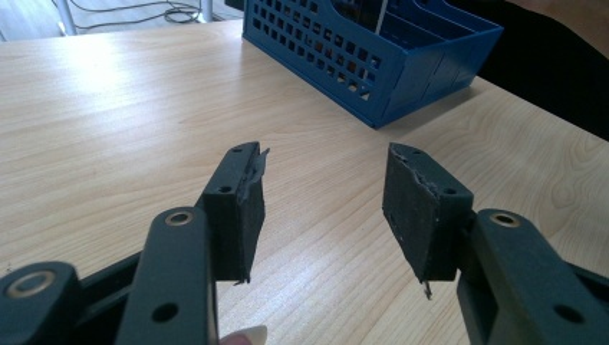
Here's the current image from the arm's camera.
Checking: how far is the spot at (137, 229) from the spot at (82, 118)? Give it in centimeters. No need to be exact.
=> approx. 13 cm
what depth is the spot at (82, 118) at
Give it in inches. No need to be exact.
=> approx. 11 in
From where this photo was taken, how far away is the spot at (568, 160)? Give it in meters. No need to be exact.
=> approx. 0.37 m
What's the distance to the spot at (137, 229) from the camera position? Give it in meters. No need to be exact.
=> approx. 0.20 m
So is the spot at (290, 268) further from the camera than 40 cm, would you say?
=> nope
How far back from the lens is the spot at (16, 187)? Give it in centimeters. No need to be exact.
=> approx. 21 cm
